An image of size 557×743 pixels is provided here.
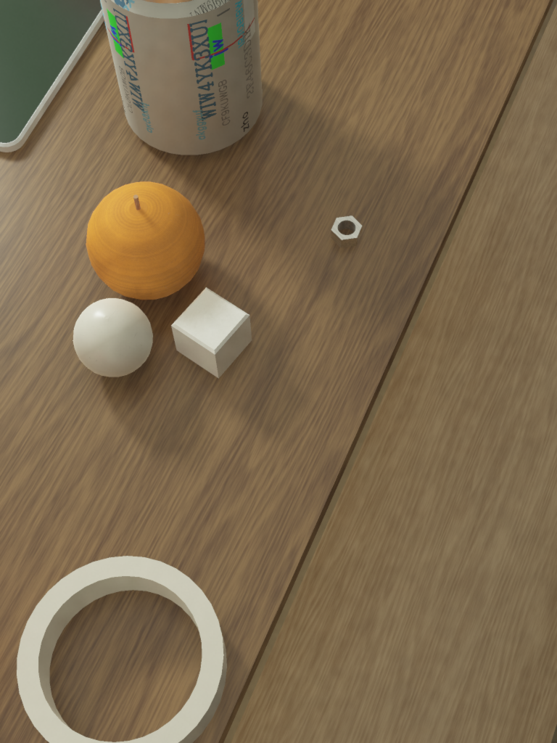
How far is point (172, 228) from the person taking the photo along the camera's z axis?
0.554 metres

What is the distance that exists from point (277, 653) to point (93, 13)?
718 mm

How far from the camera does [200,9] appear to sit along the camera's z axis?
54.4 centimetres

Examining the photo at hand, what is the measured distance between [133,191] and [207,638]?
24.0 cm

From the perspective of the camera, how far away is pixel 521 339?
1.319 metres

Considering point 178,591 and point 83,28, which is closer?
point 178,591

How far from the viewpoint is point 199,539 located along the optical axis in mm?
531

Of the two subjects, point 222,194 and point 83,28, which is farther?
point 83,28

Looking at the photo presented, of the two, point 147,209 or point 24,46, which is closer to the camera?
point 147,209

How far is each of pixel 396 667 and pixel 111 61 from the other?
2.397 feet

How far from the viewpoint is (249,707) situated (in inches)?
43.87

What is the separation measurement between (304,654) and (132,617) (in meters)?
0.663

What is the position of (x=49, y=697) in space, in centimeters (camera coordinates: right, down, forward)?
(-10.7, 15.3, 48.6)

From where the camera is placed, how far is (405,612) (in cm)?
115.9

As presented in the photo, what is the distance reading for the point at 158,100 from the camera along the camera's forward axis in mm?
601

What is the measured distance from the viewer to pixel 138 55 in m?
0.575

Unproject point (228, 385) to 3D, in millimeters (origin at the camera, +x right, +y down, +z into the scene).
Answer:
(-27, 8, 572)
